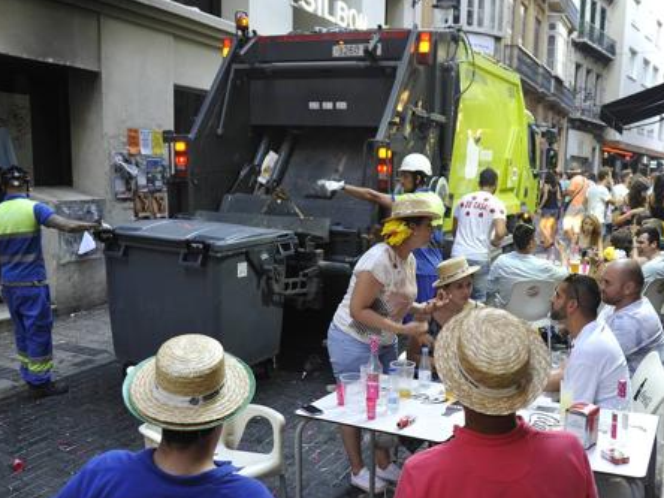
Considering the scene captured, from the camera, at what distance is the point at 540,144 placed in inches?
394

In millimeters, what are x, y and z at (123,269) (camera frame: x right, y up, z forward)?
(-1538, -154, 5047)

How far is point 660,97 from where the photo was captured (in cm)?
1391

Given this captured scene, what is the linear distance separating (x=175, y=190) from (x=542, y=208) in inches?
283

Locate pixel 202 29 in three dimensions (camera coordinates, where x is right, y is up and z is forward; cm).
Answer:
(-172, 293, 912)

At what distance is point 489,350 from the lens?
1833 millimetres

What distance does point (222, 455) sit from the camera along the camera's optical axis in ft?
10.2

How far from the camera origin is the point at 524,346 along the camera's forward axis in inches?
72.4

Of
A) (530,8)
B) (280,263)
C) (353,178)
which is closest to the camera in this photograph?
(280,263)

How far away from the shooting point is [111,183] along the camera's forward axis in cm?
795

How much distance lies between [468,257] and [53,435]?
12.0 ft

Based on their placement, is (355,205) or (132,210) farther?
(132,210)

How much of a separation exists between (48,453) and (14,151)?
437 cm

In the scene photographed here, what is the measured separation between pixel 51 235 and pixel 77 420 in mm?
3150

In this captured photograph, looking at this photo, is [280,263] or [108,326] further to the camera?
[108,326]

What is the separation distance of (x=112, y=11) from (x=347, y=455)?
6.04 meters

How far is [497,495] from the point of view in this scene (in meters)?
1.75

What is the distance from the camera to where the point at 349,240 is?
225 inches

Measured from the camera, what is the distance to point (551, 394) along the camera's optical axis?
3437 millimetres

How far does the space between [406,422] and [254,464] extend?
2.26ft

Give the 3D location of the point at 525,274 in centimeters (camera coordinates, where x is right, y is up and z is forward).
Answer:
(155, -20, 550)

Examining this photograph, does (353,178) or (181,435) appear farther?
(353,178)

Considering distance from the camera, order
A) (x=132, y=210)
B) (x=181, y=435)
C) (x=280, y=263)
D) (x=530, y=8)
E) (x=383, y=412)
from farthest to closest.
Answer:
(x=530, y=8) → (x=132, y=210) → (x=280, y=263) → (x=383, y=412) → (x=181, y=435)
